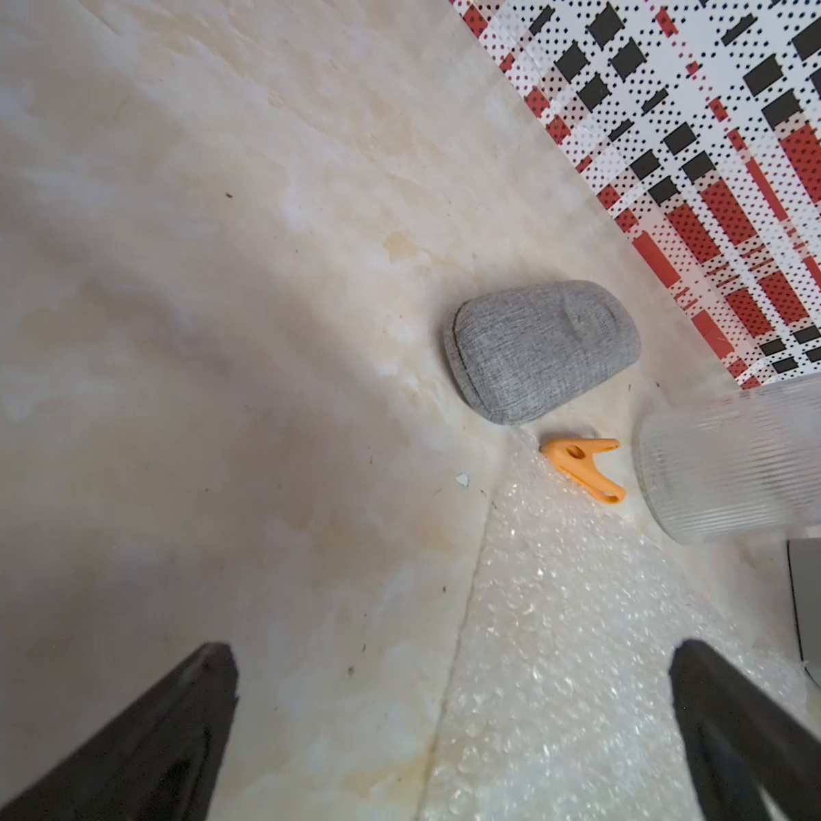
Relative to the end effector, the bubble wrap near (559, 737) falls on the right.
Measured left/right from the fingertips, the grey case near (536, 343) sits 40 mm right.
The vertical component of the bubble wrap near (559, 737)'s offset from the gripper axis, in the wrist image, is 115 mm down.
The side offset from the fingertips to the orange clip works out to 65 mm right.
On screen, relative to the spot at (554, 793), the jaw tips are higher.
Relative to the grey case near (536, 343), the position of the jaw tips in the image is lower.
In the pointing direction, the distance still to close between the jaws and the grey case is 139 mm.
